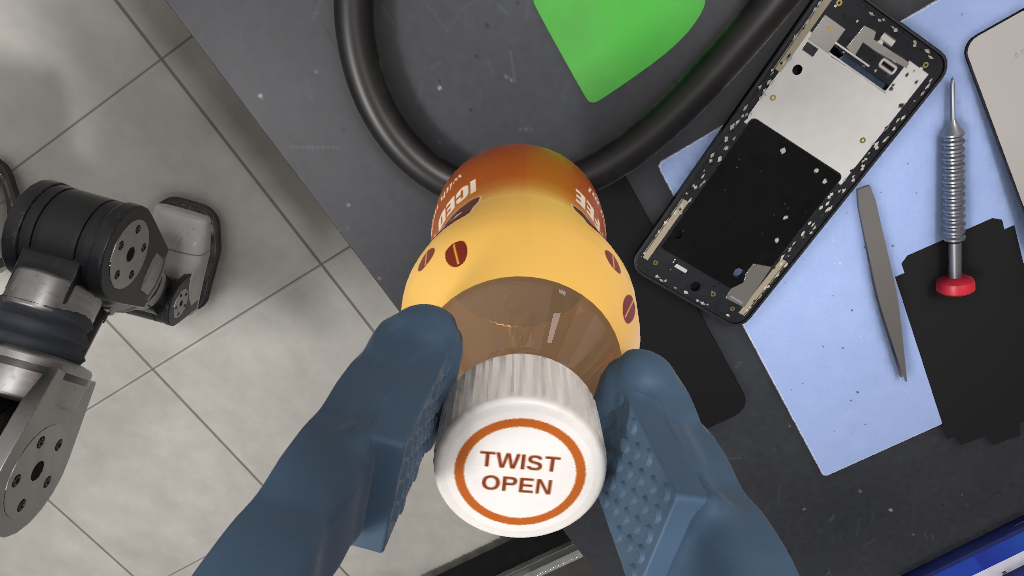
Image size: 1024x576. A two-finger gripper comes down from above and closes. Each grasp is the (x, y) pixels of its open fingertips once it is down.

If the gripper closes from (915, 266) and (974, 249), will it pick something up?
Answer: Yes

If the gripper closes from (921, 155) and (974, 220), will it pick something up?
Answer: No

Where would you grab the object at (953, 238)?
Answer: [[915, 194], [982, 182]]

